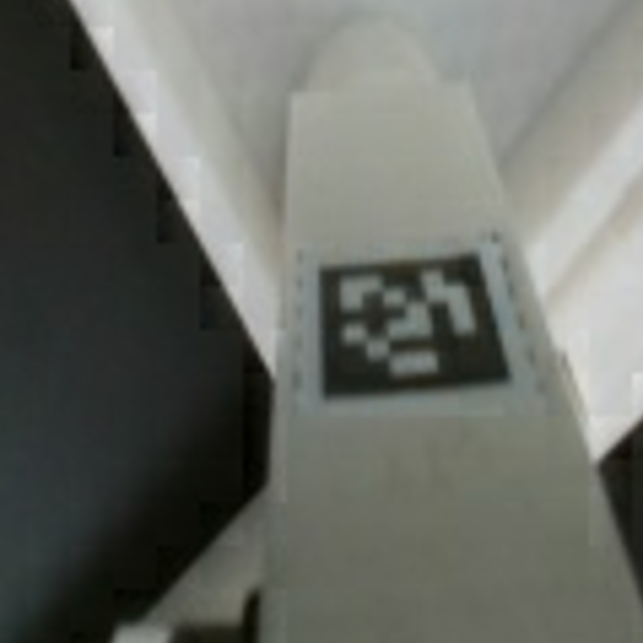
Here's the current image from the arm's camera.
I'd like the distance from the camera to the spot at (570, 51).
17.5 cm
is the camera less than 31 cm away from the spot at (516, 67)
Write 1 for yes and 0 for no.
1
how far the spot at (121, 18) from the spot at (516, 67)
8.0 cm
